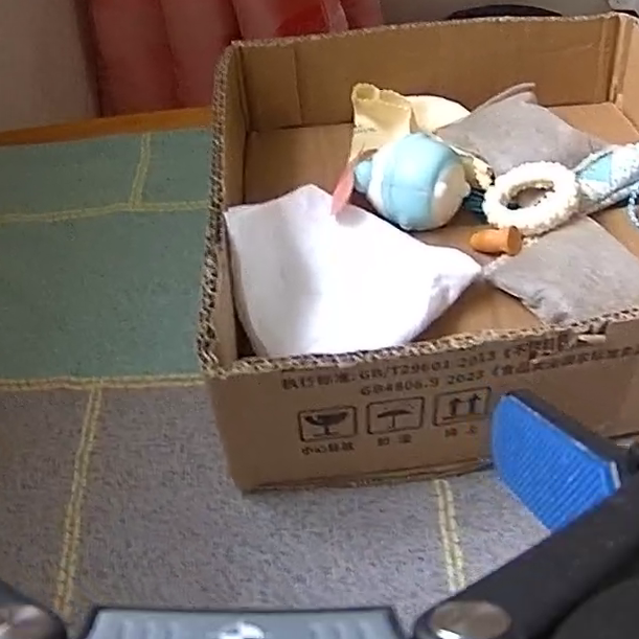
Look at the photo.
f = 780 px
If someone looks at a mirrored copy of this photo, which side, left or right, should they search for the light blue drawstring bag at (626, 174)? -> Left
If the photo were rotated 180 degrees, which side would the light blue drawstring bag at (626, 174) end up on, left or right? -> Left
